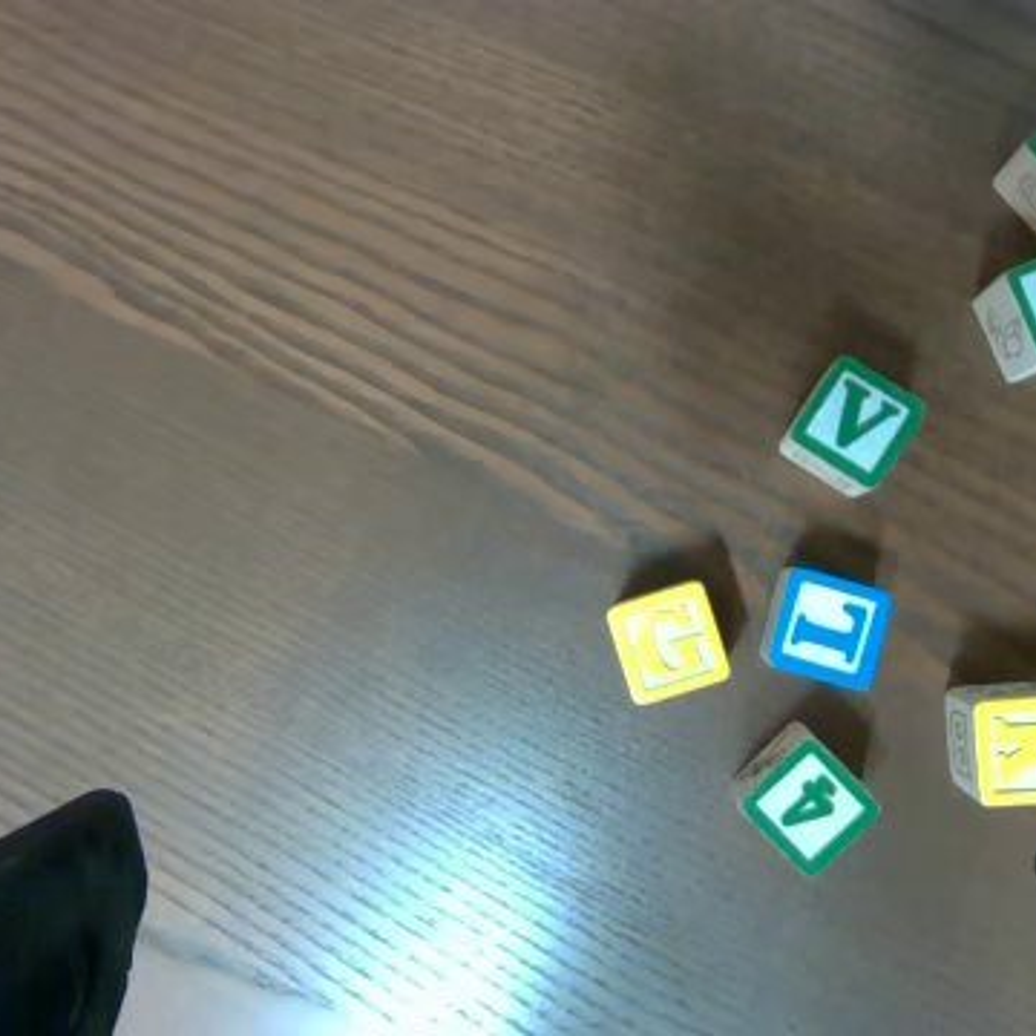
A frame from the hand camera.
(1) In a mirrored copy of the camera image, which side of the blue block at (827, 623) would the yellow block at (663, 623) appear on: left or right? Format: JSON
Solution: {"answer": "right"}
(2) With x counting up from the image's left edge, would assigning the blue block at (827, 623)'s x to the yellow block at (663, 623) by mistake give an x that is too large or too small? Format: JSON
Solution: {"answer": "too large"}
